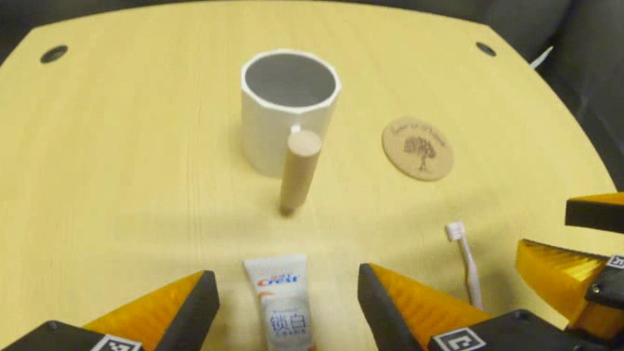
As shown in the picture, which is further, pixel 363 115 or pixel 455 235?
pixel 363 115

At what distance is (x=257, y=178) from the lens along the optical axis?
27.6 centimetres

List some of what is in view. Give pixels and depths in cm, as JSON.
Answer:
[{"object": "toothbrush", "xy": [464, 254], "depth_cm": 25.9}, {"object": "tabletop", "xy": [60, 189], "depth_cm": 22.1}, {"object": "cup", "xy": [288, 110], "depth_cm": 20.3}, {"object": "toothpaste", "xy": [288, 338], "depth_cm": 18.4}, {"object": "coaster", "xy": [418, 149], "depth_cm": 32.8}]

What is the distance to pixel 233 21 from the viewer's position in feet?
1.40

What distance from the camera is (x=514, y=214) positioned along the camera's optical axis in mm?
299

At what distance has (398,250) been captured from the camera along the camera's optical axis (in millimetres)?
257

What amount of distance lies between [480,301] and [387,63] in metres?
0.39

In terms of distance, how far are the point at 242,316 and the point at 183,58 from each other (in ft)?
1.21

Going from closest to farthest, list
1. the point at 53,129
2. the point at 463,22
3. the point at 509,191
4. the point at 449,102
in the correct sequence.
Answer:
the point at 53,129, the point at 509,191, the point at 449,102, the point at 463,22

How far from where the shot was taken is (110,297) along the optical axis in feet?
0.60

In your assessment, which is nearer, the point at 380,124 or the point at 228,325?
the point at 228,325

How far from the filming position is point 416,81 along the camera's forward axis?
0.41 m

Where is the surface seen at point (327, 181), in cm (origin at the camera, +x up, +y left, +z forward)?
(-0.7, -1.5, 28.7)

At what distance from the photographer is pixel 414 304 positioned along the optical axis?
109mm

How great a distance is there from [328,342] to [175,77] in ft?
1.23

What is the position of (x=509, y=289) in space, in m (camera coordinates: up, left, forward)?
(-0.144, -0.211, 0.243)

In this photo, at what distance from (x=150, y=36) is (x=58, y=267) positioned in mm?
408

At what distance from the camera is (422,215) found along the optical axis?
0.920 ft
